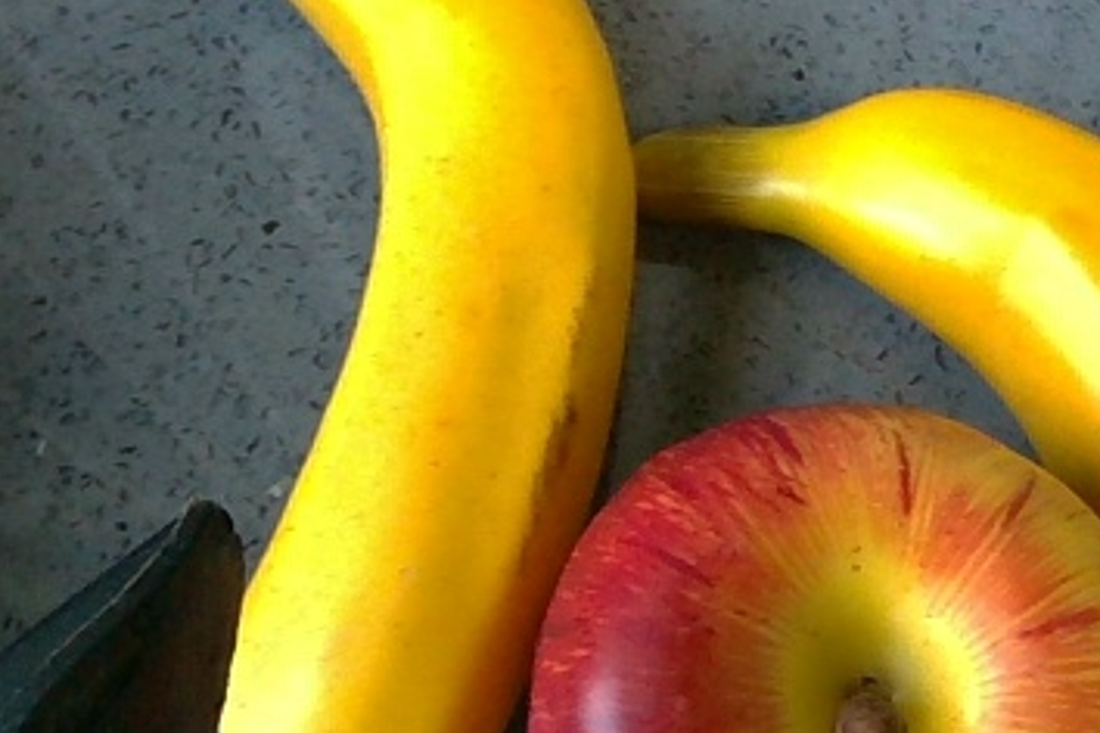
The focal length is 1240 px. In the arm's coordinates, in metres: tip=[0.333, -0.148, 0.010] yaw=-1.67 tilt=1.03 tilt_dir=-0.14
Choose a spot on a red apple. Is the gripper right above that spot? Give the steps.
Red apple: pixel (862, 712)
Where the gripper would land: (685, 629)
Offset right in the picture ≈ 0.018 m
Offset up in the picture ≈ -0.008 m
Picture right, in the arm's axes = (cos(yaw), sin(yaw)) = (cos(-1.67), sin(-1.67)) = (-0.099, -0.995)
Picture up, in the arm's axes = (-sin(yaw), cos(yaw)) = (0.995, -0.099)
Move = offset right × picture right + offset up × picture up = 0.018 × (-0.099, -0.995) + (-0.008) × (0.995, -0.099) = (-0.010, -0.017) m
Target = tip + move = (0.333, -0.148) + (-0.010, -0.017) = (0.323, -0.165) m
Length of the move = √((-0.010)² + (-0.017)²) = 0.01972 m
Lined up (within 0.02 m)? 0.01972 < 0.02, so yes
